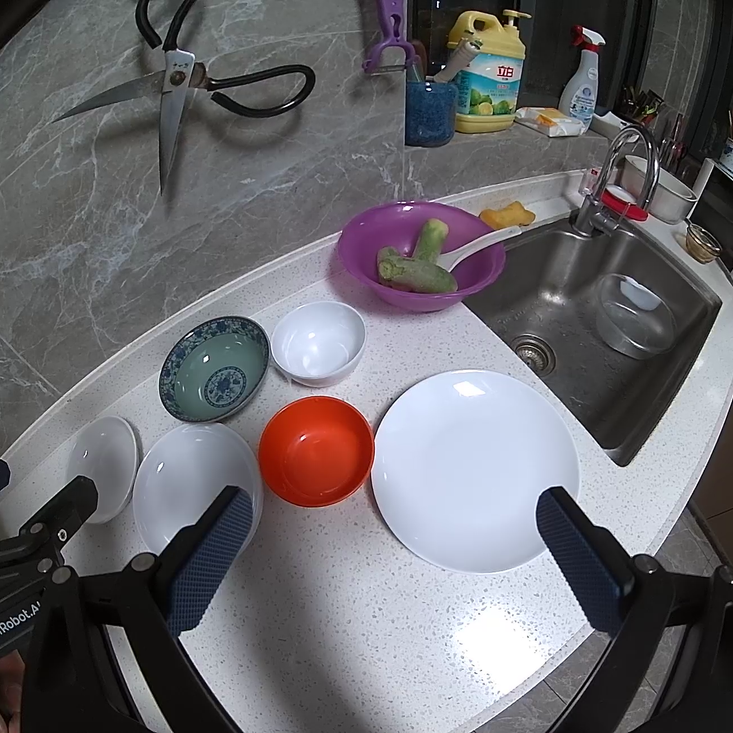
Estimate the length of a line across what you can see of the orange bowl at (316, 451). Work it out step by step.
True size ≈ 10.0 cm
Edges: (257, 451), (374, 451)
Size in the image = 374 − 257 = 117 px
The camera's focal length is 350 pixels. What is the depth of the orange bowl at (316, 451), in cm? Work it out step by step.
Distance from the camera = focal length × true size / size in the image = 350 × 10.0 / 117 = 29.9 cm
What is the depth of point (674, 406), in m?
0.296
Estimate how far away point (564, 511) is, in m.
0.081
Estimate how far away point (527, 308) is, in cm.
74.1
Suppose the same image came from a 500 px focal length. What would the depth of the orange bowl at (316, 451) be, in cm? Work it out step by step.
Distance from the camera = focal length × true size / size in the image = 500 × 10.0 / 117 = 42.7 cm
